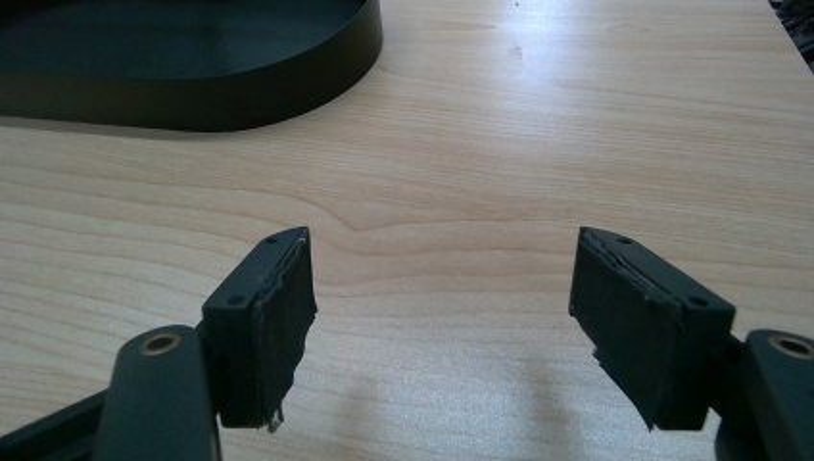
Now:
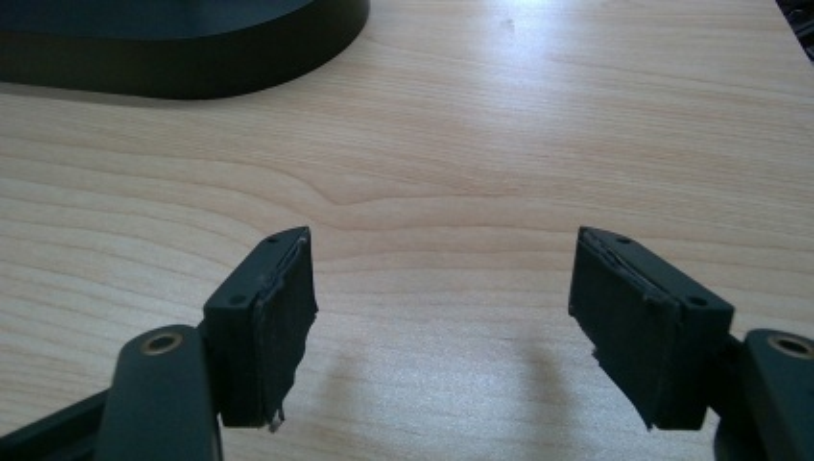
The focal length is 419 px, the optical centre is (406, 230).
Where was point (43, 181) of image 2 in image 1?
[82, 212]
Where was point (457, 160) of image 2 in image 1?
[470, 185]
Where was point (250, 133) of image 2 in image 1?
[272, 163]
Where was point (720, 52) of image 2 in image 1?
[726, 74]
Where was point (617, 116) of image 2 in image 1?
[625, 139]
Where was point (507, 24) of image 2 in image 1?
[515, 51]
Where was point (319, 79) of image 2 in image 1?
[336, 110]
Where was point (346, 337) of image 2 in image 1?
[366, 358]
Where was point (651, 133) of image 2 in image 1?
[659, 155]
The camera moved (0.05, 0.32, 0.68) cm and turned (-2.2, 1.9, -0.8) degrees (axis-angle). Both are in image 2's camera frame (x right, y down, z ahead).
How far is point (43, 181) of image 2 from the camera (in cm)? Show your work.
Match in image 1: (82, 212)
Lens distortion: small
Corrected for the turn = (82, 212) rotated by (2.2, -1.9, 0.8) degrees = (59, 190)
Disparity in x = 59 - 43 = 16 px
Pixels from centre = 59 - 406 = -347 px
Depth = (focal length × move right - pixels from centre × move ahead) / disparity = (419 × 0.05 - (-347) × 0.68) / 16 = (20.95 - (-235.96)) / 16 = 256.91 / 16 = 16.1 cm
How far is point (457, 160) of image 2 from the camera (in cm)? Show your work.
Match in image 1: (470, 185)
Lens distortion: small
Corrected for the turn = (470, 185) rotated by (2.2, -1.9, 0.8) degrees = (457, 170)
Disparity in y = 170 - 160 = 10 px
Pixels from centre = 170 - 230 = -60 px
Depth = (focal length × move down - pixels from centre × move ahead) / disparity = (419 × 0.32 - (-60) × 0.68) / 10 = (134.08 - (-40.8)) / 10 = 174.88 / 10 = 17.5 cm
